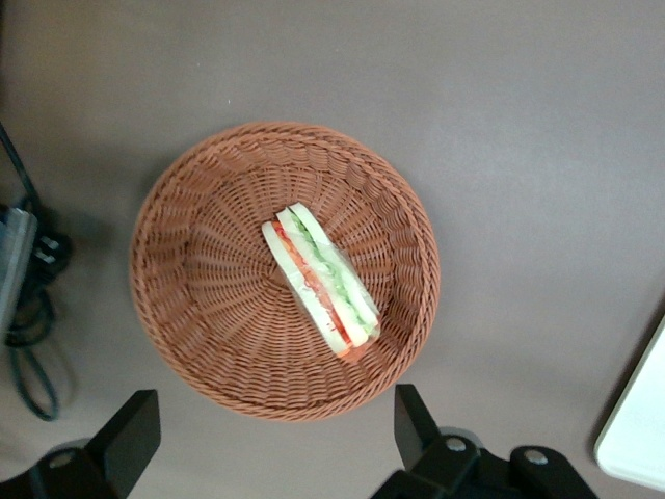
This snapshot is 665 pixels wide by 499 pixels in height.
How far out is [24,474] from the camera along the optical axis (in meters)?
0.098

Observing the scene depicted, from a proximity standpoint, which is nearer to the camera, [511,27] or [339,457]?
[511,27]

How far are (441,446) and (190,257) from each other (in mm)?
362

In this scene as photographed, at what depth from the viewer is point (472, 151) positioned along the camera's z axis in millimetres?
396

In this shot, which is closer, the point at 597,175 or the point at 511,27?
the point at 511,27

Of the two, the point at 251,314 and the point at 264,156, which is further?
the point at 251,314

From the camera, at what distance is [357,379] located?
410 mm

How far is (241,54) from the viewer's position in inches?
15.05

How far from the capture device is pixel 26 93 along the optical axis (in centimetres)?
39.7

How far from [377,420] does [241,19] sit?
448 mm

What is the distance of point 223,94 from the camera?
15.39 inches

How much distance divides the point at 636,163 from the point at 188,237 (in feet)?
1.483

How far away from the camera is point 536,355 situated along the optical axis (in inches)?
17.55

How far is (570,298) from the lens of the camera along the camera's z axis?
0.429 meters

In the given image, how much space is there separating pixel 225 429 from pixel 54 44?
0.445m

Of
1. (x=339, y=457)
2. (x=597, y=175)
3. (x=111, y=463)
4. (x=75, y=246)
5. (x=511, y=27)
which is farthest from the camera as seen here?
(x=339, y=457)

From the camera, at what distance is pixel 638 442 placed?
0.462 meters

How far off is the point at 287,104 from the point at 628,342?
17.44 inches

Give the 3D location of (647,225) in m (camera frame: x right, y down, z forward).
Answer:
(0.318, -0.030, 0.408)

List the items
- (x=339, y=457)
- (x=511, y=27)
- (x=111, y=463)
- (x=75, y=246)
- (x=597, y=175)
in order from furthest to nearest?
(x=339, y=457) > (x=75, y=246) > (x=597, y=175) > (x=511, y=27) > (x=111, y=463)

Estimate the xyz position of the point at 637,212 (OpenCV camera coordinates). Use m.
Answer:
(0.306, -0.043, 0.405)

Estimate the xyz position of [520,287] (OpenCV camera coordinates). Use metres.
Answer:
(0.197, 0.035, 0.428)

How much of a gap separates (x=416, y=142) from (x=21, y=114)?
1.297 feet
